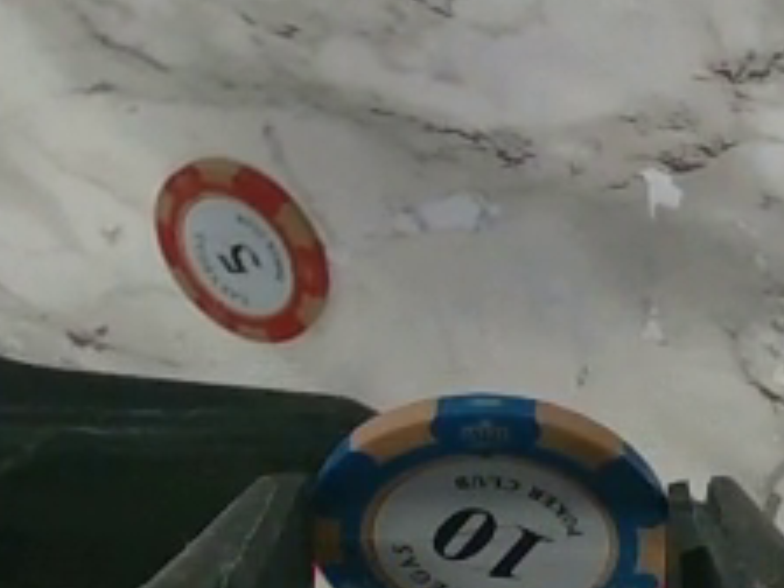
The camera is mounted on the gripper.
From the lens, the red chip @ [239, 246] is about 27 cm away.
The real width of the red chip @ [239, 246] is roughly 4 cm.
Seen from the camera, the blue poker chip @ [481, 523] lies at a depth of 15 cm.
